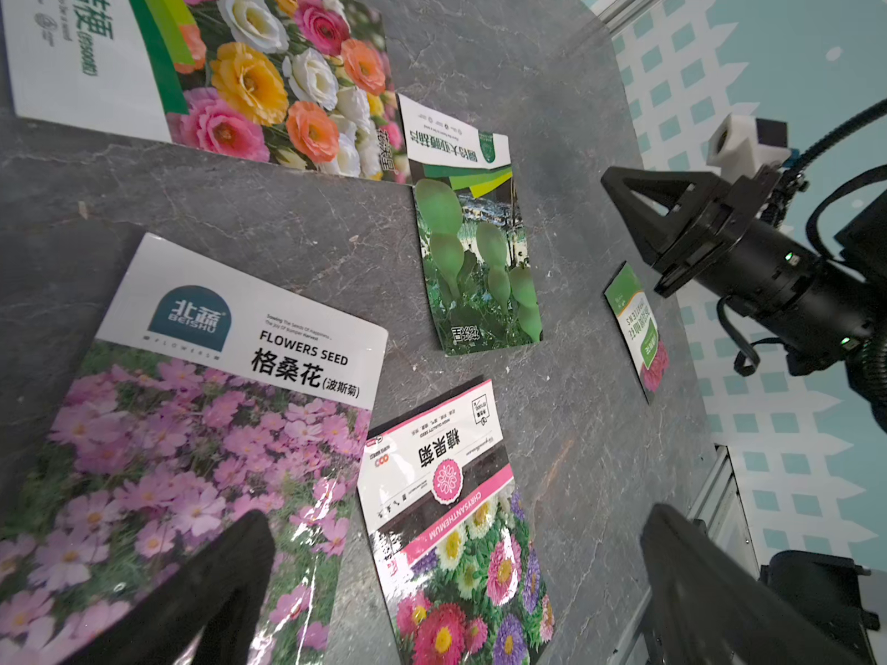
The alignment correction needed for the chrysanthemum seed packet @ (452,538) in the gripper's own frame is 1 mm left and 118 mm down.
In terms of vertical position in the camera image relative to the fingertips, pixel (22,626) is further down.
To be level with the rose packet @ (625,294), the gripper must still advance 365 mm.
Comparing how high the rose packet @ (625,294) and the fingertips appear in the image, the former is higher.
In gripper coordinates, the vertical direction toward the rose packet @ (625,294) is down.
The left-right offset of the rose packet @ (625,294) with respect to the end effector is 213 mm right.
